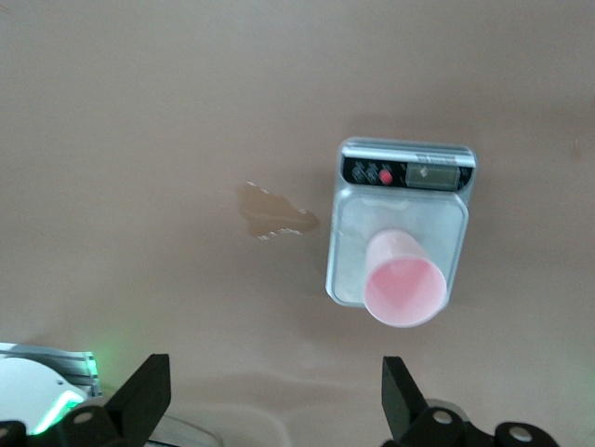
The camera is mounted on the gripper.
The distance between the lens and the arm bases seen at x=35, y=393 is 53.5 cm.
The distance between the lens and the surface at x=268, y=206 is 43.9 cm.
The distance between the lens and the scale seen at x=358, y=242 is 41.0 cm.
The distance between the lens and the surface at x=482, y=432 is 10.6 cm.
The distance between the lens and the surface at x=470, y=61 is 35.8 cm.
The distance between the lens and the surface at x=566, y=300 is 45.7 cm.
